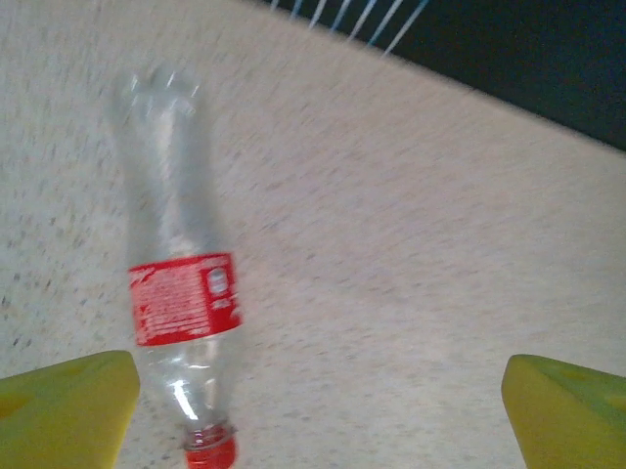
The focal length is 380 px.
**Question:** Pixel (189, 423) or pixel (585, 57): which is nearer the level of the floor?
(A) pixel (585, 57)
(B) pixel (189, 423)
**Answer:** (B)

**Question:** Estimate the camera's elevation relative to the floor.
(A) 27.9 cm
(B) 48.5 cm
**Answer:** (A)

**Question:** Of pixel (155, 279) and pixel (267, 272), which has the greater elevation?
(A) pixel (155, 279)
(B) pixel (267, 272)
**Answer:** (A)

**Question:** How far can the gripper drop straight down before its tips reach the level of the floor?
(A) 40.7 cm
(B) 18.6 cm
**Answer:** (B)

